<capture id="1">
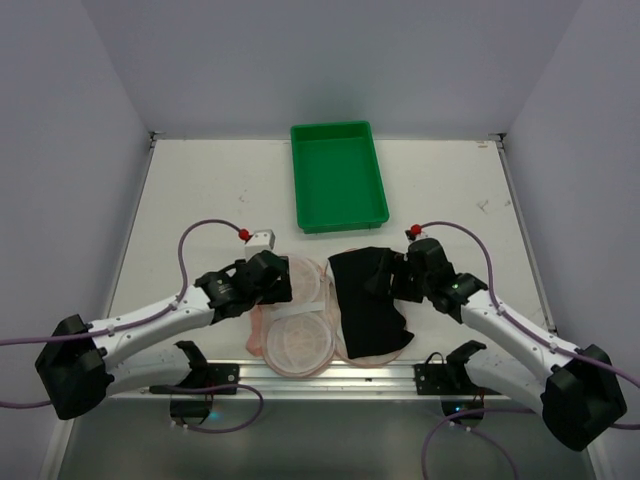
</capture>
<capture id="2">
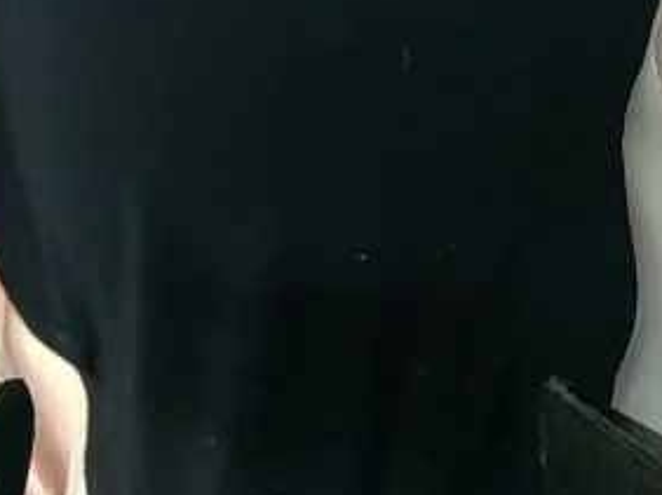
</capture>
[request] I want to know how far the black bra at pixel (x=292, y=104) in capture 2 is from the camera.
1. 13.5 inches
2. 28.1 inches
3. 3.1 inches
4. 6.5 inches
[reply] 4.
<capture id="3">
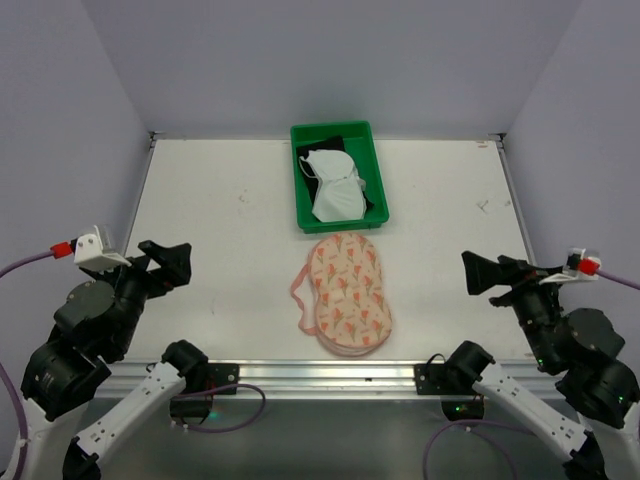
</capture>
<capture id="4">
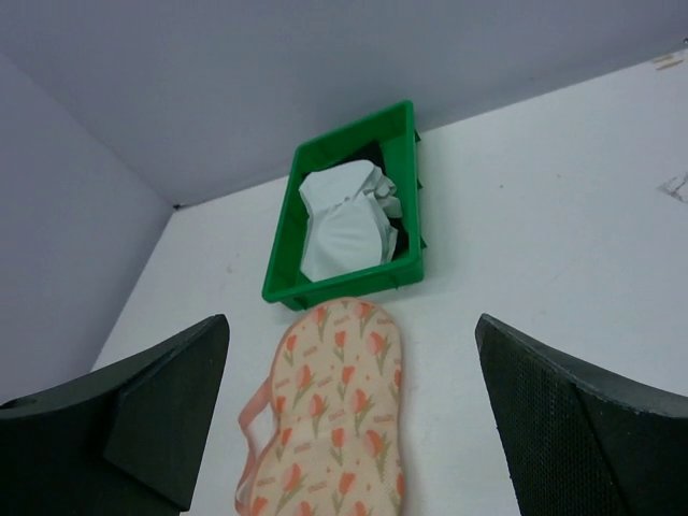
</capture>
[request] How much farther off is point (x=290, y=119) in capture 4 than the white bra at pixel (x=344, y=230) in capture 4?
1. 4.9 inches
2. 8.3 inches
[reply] 2.
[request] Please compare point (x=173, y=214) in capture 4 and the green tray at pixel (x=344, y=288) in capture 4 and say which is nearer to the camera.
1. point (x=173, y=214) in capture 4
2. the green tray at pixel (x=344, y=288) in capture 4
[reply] 2.
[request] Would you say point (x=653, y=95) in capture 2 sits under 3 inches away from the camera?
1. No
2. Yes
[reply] 1.
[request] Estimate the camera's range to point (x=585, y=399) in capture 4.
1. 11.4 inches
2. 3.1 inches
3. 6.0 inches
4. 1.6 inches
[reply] 2.
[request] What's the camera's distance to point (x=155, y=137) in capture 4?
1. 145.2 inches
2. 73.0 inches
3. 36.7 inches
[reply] 3.
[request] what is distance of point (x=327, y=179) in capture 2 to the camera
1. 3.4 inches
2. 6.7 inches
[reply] 2.
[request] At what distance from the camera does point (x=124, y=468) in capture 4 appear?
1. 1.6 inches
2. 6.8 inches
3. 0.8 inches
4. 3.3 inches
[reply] 4.
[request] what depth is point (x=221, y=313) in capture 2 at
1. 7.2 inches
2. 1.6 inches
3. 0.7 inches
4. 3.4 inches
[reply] 1.
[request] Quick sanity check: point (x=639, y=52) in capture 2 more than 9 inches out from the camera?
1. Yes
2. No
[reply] 2.
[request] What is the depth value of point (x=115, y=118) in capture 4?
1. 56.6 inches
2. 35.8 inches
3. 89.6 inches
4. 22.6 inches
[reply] 2.
